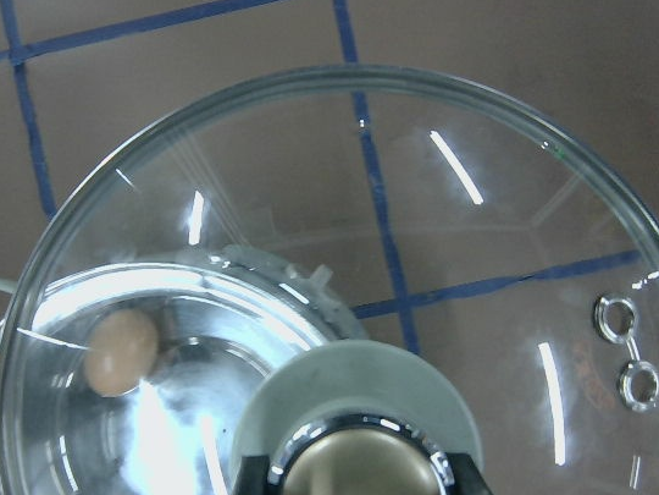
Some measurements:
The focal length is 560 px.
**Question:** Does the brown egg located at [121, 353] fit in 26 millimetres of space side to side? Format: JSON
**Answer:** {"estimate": false}

